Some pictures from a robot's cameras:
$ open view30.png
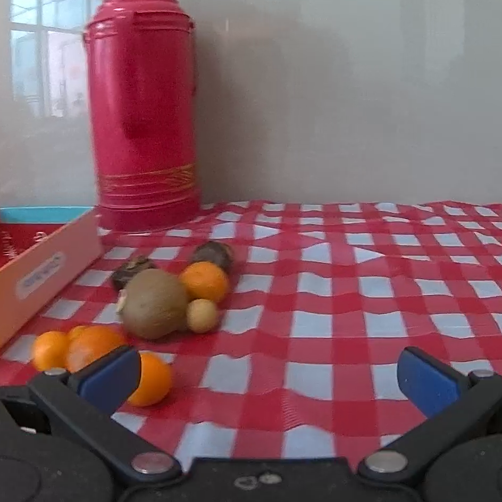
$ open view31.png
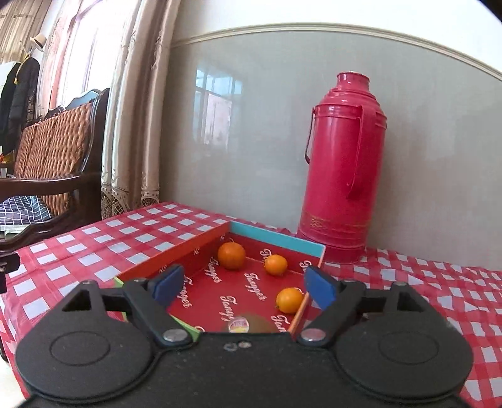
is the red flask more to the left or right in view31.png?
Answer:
Right.
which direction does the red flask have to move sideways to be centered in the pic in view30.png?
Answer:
Right.
